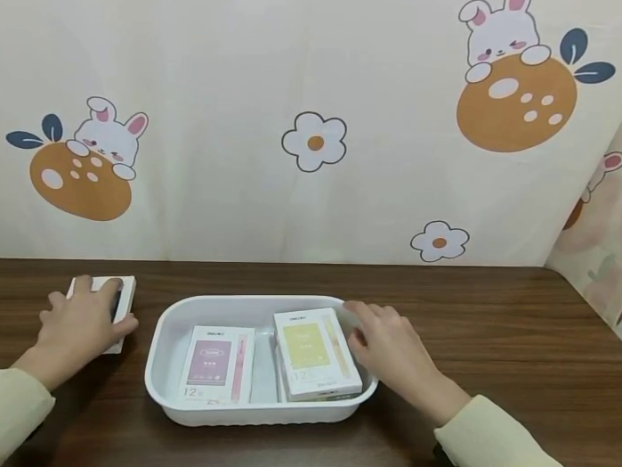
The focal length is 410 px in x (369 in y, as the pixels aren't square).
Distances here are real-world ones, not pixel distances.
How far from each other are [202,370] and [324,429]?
15.2 cm

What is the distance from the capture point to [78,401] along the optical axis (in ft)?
1.44

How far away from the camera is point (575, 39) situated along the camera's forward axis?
48.1cm

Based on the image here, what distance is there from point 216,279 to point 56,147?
0.958 feet

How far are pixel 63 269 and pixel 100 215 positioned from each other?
13.6 cm

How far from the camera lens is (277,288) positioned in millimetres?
622

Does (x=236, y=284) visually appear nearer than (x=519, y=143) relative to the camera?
No

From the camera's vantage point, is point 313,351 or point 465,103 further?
point 465,103

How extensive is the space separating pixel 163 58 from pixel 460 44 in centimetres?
34.5

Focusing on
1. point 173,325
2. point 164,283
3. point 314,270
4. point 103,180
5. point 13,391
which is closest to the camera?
point 13,391

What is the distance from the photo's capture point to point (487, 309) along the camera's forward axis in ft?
2.10

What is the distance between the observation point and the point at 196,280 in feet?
2.04

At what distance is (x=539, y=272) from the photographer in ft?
2.43

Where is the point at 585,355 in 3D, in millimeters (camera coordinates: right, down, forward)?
(370, 184, 576)

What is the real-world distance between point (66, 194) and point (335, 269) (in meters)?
0.42

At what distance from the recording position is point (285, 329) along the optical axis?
1.608ft

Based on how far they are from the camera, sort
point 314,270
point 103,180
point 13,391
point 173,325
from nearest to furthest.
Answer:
point 13,391, point 173,325, point 103,180, point 314,270

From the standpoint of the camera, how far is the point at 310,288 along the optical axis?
637mm

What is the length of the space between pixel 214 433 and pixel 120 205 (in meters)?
0.35

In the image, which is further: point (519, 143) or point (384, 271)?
point (384, 271)

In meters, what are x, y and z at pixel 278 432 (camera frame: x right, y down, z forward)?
(-0.035, 0.235, 0.434)

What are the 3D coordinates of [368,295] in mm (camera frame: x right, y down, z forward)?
(89, 107, 639)

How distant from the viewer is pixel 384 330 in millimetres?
433
